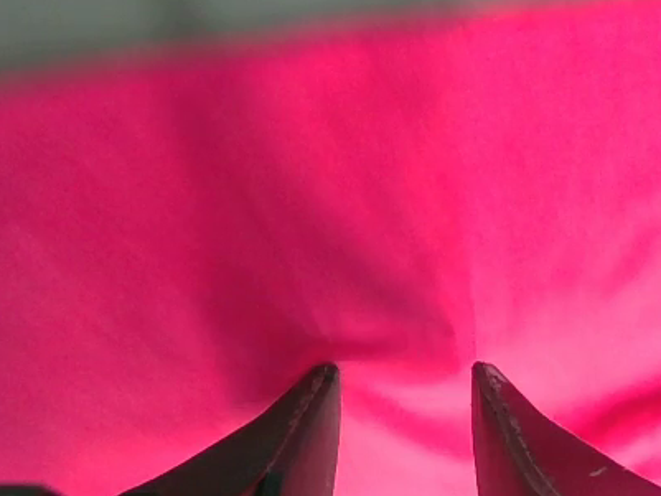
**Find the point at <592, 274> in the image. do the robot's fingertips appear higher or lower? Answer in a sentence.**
In the image, the robot's fingertips appear lower than the point at <592, 274>.

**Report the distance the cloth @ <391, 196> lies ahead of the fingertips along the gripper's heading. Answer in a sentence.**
The approach-axis offset between the TCP and the cloth @ <391, 196> is 12 mm.

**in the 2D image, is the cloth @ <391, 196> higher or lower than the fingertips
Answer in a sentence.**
In the 2D image, the cloth @ <391, 196> appears higher than the fingertips.

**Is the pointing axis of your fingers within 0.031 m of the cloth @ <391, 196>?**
nope

